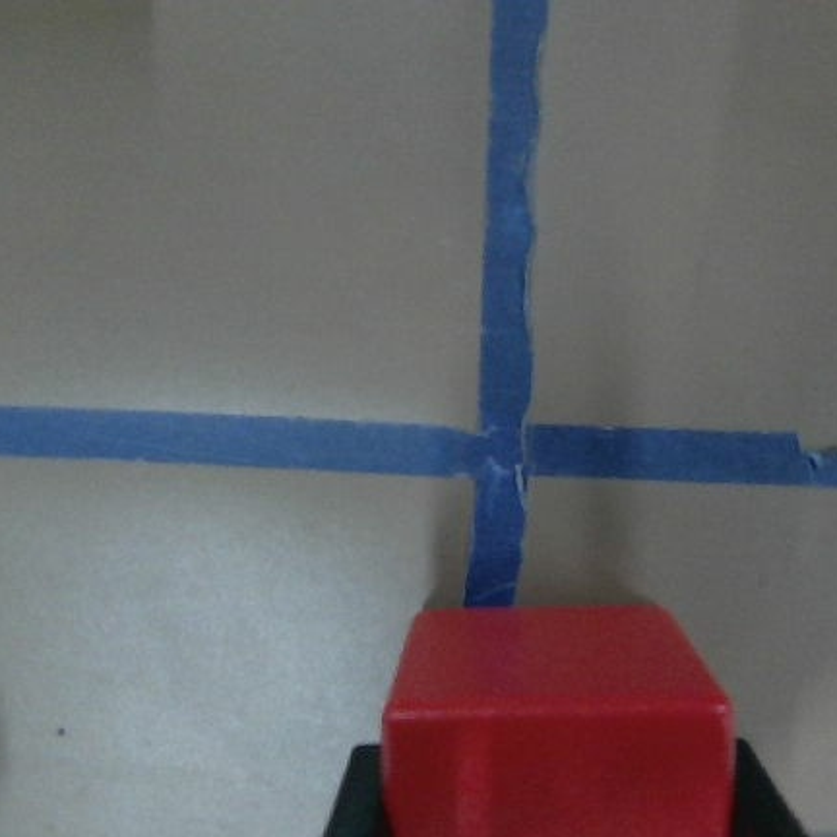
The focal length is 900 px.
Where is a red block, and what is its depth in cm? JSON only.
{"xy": [560, 737], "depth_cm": 12.8}
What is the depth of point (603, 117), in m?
0.160
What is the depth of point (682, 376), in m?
0.165
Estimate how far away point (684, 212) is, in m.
0.161
